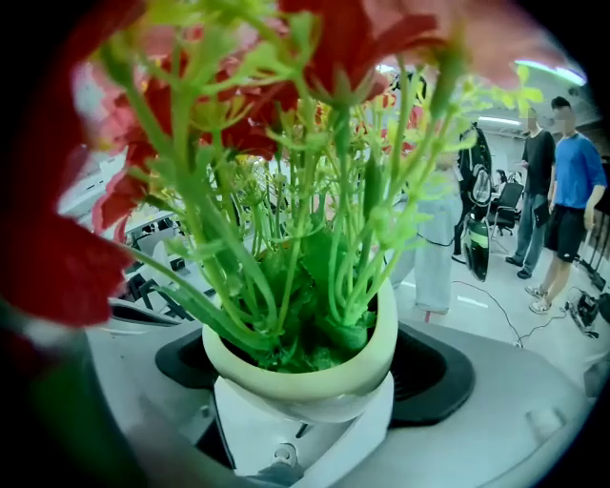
- From the camera's point of view, is point (401, 298) or point (178, 266) farther away? Reply in plain English.
- Point (178, 266), it's more distant.
- From the camera's point of view, is point (416, 305) or point (174, 268) farther away? Reply in plain English.
- Point (174, 268), it's more distant.
- What's the camera's distance to point (401, 308)? Reply in plain English.
- 922 mm or so.
- How far would I have to move to get from point (401, 308) to point (401, 298) in a straight line? Reply in plain English.
- approx 107 mm
- Taking depth into account, what's the distance between point (416, 305) and point (174, 268)? Reply in plain English.
- About 2688 mm, straight-line.
